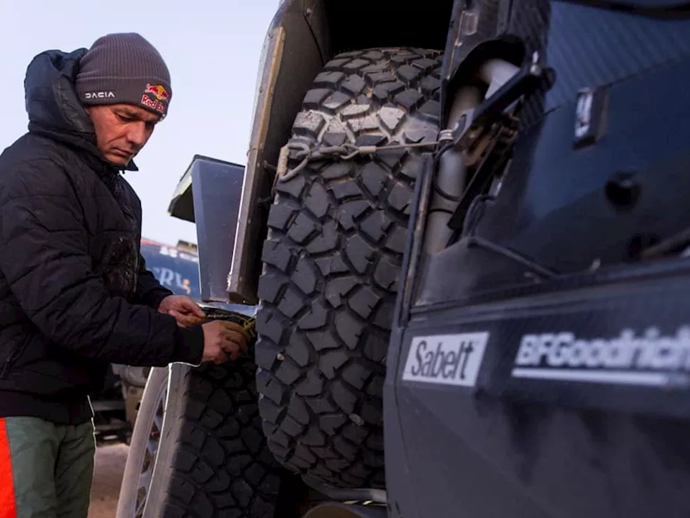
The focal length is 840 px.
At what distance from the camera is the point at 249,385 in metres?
3.11

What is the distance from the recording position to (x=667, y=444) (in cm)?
79

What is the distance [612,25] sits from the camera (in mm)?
1176

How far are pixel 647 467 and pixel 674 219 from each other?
0.91 ft

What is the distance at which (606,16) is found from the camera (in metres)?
1.19

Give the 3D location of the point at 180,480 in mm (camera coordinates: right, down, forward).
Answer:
(-582, 780, 2957)

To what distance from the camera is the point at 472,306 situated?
1.24m

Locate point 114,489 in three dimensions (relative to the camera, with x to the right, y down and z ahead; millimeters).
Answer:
(-1849, 1849, 6705)

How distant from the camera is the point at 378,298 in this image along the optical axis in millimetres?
2017

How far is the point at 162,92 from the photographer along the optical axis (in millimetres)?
2585

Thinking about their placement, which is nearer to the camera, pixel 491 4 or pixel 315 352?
pixel 491 4

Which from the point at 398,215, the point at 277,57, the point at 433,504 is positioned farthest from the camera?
the point at 277,57

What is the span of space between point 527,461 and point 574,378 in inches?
5.3

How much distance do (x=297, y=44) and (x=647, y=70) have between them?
5.14 feet

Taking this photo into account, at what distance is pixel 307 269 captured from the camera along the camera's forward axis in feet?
6.88

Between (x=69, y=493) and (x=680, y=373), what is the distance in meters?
2.30

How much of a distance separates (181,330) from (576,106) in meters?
1.55

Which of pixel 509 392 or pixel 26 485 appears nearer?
pixel 509 392

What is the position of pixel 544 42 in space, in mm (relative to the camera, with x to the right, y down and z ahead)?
(314, -341, 1349)

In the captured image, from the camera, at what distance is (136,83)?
8.20ft

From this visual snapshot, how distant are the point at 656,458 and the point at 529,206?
0.49 metres

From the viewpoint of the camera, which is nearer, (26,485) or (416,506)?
(416,506)

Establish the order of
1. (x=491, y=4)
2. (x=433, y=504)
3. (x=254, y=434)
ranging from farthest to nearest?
(x=254, y=434) > (x=491, y=4) > (x=433, y=504)
